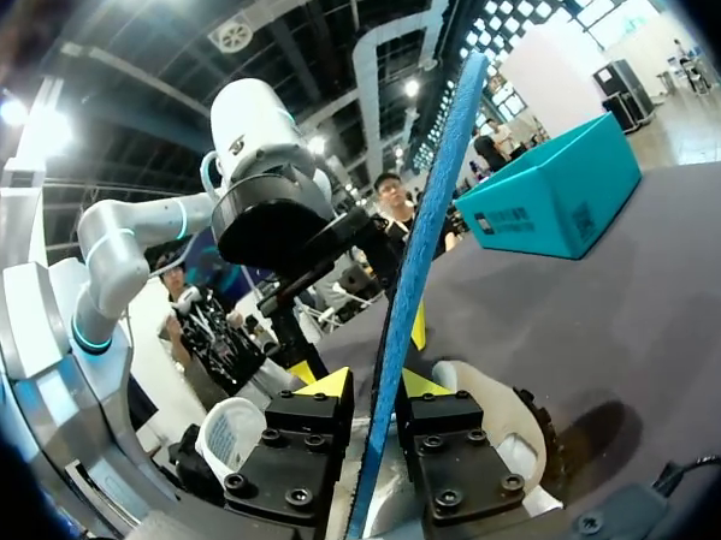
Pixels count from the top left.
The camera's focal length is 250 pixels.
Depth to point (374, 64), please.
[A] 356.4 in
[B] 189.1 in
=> B
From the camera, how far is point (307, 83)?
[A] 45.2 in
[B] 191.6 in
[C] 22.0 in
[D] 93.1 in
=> B
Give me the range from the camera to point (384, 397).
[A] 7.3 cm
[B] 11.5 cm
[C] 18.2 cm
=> A
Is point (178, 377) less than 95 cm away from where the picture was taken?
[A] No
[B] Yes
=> A
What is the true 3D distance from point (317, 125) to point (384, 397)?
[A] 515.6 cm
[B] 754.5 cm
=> B
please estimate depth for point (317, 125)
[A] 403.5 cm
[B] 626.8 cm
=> B
